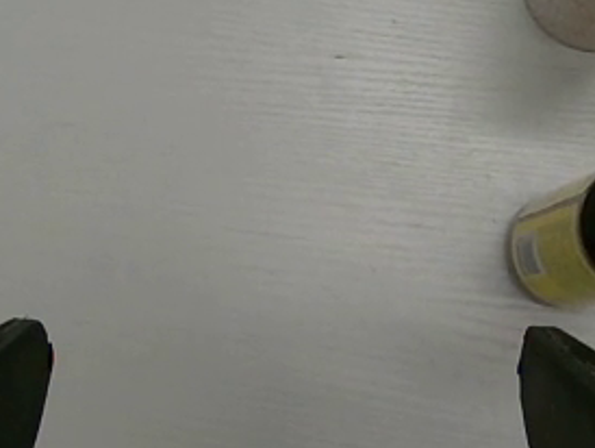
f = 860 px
depth reading for the spot at (187, 409): 33.2 cm.
depth reading for the spot at (570, 216): 23.8 cm.
depth reading for the spot at (203, 131): 34.3 cm.
